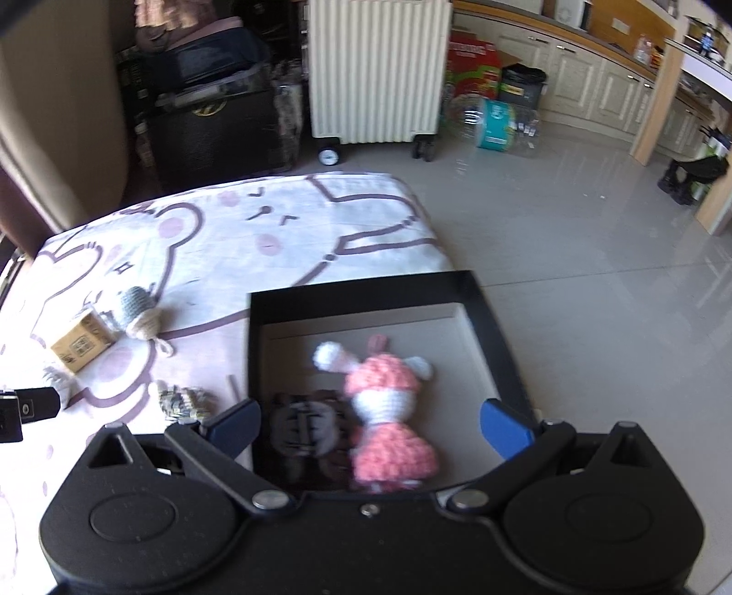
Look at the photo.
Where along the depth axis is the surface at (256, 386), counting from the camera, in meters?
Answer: I'd estimate 0.251 m.
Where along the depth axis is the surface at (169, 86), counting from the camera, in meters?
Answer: I'd estimate 0.636 m.
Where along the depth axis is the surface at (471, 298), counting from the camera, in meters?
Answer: I'd estimate 0.304 m.
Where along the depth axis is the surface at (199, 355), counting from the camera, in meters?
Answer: I'd estimate 0.309 m.
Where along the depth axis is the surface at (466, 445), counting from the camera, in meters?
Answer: I'd estimate 0.269 m.
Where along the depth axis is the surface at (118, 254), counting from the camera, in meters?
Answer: I'd estimate 0.401 m.
